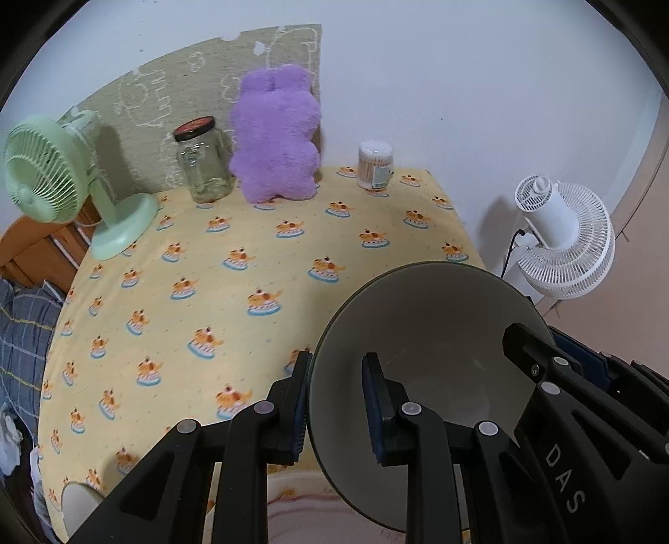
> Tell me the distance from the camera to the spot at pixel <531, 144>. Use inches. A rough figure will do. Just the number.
15
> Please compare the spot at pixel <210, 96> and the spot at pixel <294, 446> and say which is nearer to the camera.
spot at pixel <294, 446>
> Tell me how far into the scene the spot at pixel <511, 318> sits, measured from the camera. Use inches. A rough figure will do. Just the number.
4
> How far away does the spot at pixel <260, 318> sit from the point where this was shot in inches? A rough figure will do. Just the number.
11
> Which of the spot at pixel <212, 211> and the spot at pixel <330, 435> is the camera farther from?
spot at pixel <212, 211>
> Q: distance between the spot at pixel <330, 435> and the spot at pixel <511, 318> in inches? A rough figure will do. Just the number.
4
